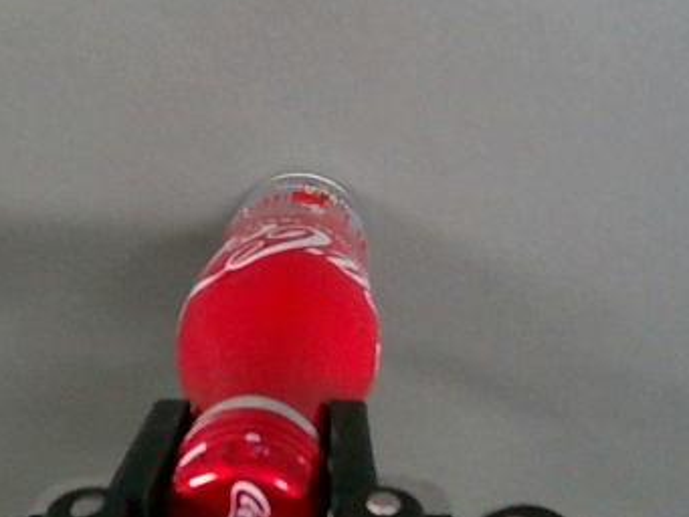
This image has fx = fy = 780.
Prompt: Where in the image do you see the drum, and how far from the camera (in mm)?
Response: I can't see the drum here.

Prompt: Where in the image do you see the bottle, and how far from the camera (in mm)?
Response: (277, 320), 175 millimeters

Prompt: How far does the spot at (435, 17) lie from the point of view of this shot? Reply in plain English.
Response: 281 millimeters from the camera.

